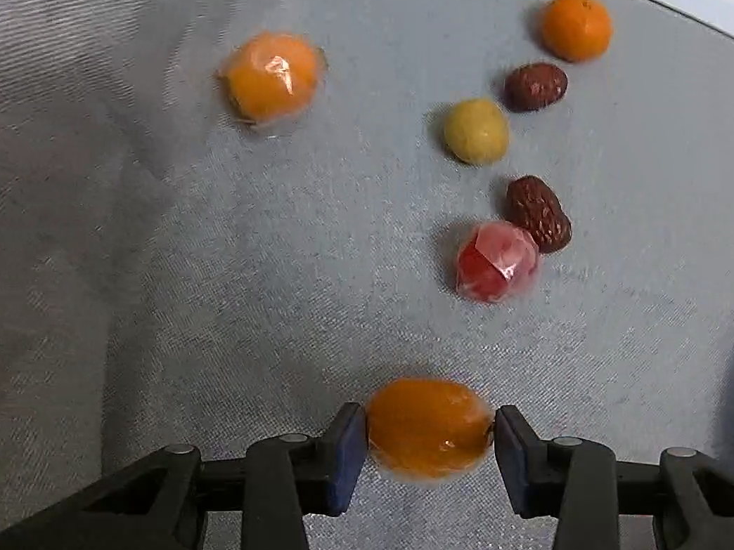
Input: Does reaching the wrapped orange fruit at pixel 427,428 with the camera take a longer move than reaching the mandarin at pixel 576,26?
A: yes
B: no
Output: B
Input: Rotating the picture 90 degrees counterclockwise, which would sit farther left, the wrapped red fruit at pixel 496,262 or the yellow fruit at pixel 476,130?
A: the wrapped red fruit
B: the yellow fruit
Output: B
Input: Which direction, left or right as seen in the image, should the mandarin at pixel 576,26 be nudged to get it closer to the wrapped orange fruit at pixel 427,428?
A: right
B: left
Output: B
